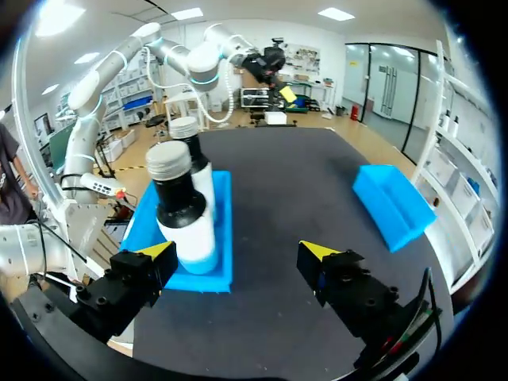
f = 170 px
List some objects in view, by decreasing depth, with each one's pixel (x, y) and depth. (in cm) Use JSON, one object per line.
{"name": "white box", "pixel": [216, 106], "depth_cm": 378.2}
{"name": "red fire extinguisher", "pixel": [355, 109], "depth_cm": 333.7}
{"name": "blue plastic bin", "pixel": [138, 102], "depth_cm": 315.3}
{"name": "white box", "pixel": [133, 88], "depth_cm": 301.1}
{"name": "white box", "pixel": [143, 84], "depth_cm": 300.8}
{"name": "white shelving rack", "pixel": [129, 85], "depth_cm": 293.5}
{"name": "white storage bin", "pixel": [129, 138], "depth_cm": 251.5}
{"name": "white box", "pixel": [271, 117], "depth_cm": 242.3}
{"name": "black stool", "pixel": [157, 121], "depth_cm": 212.2}
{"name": "white storage bin", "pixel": [114, 149], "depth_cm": 209.8}
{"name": "blue tray", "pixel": [144, 232], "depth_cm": 25.5}
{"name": "black and white bottle", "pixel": [185, 129], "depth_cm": 19.6}
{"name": "black and white bottle", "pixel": [184, 217], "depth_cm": 15.7}

